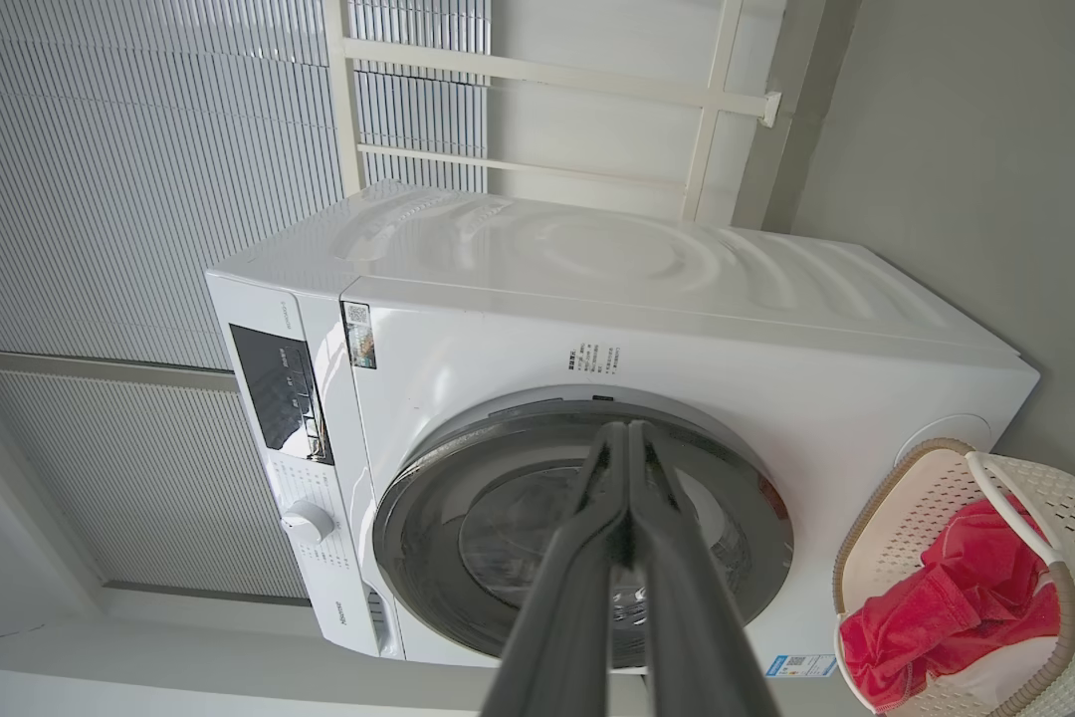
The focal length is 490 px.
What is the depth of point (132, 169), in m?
1.22
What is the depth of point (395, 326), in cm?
44.0
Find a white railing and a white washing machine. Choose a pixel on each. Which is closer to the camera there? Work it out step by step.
White railing: pixel (713, 98), depth ≈ 109.8 cm
White washing machine: pixel (456, 327), depth ≈ 43.9 cm
Comparison: 43.9 < 109.8
Answer: white washing machine
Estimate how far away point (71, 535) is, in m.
1.87
